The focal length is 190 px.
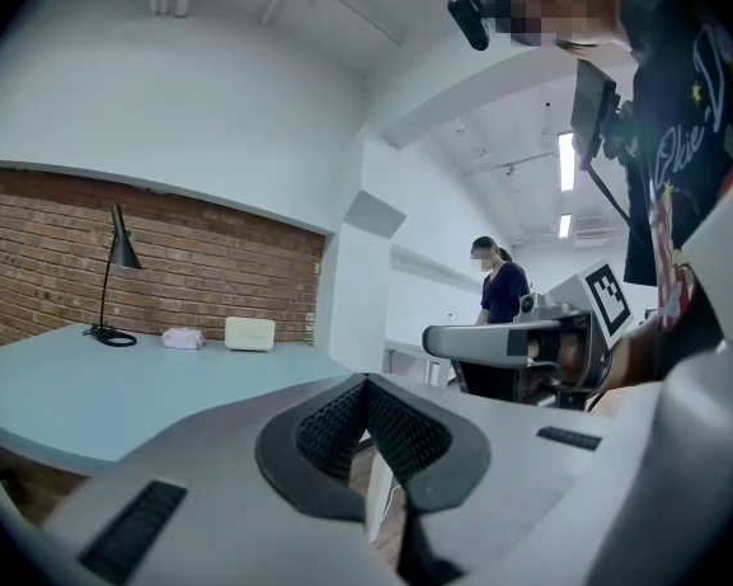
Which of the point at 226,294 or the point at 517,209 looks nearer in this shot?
the point at 226,294

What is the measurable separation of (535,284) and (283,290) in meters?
5.628

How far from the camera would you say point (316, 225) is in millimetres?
991

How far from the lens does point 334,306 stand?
1004 millimetres

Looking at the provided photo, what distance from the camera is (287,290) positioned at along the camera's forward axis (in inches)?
40.38

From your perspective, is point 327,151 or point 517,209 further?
point 517,209

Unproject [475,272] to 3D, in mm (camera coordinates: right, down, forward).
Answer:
(1538, -272, 2477)

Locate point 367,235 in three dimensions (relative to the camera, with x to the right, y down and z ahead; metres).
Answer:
(0.008, -0.352, 1.144)

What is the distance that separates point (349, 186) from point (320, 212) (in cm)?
22.7

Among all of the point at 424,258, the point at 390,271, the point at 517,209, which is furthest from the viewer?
the point at 517,209

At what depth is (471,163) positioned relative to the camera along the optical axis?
214.9cm

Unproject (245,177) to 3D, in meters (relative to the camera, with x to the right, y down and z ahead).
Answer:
(-0.578, -0.545, 0.732)

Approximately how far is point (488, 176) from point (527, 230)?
2426mm

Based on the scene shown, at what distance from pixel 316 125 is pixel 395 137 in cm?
52.9

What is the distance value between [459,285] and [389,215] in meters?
1.749

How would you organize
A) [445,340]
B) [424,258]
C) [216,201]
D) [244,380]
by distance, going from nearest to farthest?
[445,340]
[244,380]
[216,201]
[424,258]

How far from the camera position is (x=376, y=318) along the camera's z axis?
3.875 ft

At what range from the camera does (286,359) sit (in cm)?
72.7

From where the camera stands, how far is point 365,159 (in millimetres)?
937

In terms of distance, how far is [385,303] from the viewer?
1229mm

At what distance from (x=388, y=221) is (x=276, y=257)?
2.299ft

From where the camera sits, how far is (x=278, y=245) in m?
0.985

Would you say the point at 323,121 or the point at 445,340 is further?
the point at 323,121
